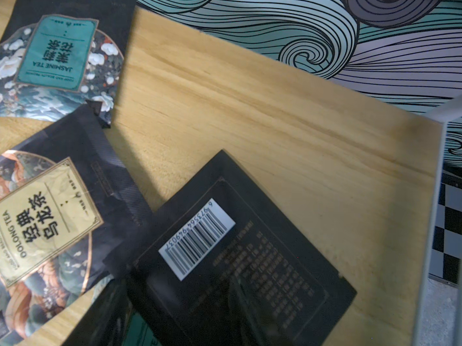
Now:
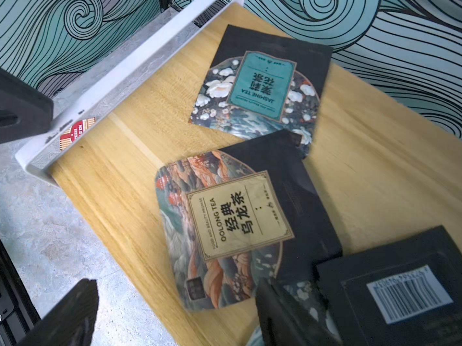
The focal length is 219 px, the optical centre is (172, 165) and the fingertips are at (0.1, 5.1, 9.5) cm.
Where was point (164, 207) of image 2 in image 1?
out of view
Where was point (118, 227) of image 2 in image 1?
out of view
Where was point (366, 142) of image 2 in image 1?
[174, 82]
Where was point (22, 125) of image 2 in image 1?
out of view
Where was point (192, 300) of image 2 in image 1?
out of view
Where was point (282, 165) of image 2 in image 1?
[86, 145]
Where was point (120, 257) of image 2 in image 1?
out of view
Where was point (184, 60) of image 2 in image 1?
out of view
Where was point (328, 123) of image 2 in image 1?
[137, 73]
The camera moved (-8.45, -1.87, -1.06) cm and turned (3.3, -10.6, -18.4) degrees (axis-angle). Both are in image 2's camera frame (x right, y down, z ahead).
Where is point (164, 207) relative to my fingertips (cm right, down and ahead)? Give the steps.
In image 1: out of view, so can't triangulate
Depth by eye ≈ 13.5 cm
Right of the camera ≈ -0.5 cm
Down from the camera ≈ 2.4 cm
From the fingertips = (right, down, depth) - fingertips = (-0.5, 2.4, 13.5) - (0.1, 5.1, 9.5) = (-0.6, -2.7, 4.0) cm
Between the fingers? no
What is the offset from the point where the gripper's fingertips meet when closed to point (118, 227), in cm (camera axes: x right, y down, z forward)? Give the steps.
In image 1: out of view, so can't triangulate
Depth by eye ≈ 13.7 cm
Right of the camera ≈ -3.4 cm
Down from the camera ≈ 3.7 cm
From the fingertips = (right, down, depth) - fingertips = (-3.4, 3.7, 13.7) - (0.1, 5.1, 9.5) = (-3.5, -1.4, 4.2) cm
Between the fingers? no
